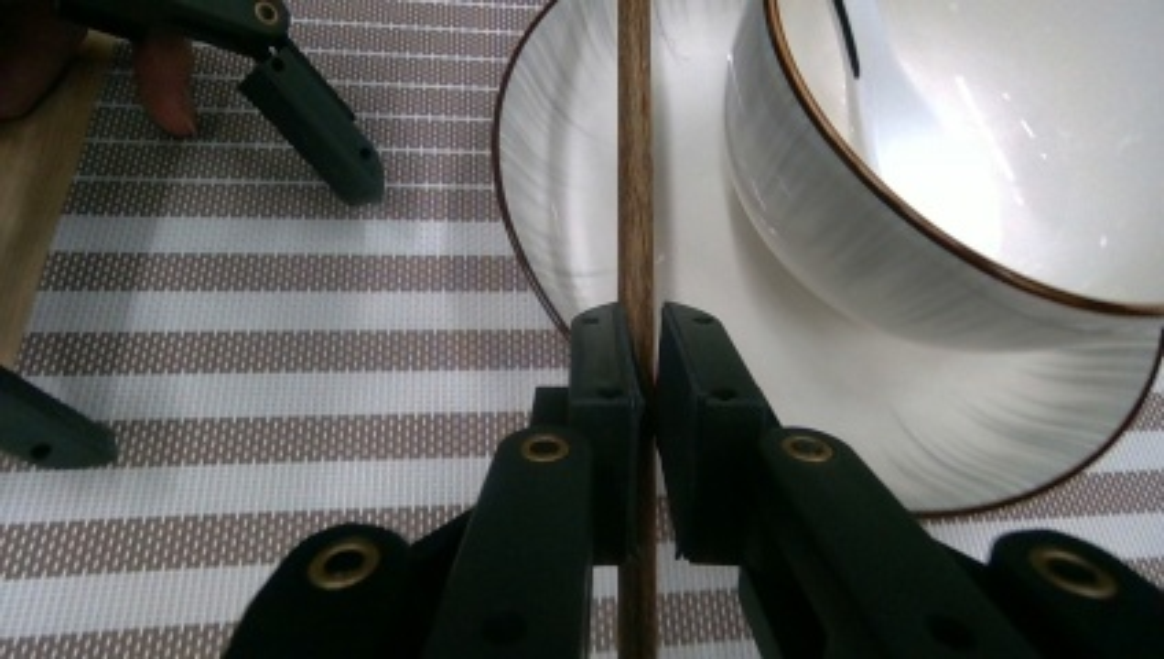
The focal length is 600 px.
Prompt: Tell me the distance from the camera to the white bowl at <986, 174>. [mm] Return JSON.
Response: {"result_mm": 157}

